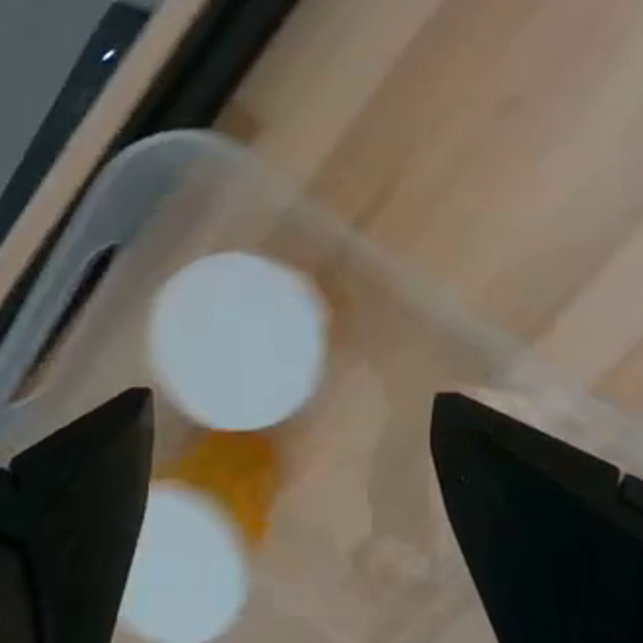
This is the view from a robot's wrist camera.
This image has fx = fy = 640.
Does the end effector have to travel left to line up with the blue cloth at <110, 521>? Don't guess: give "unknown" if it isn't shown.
unknown
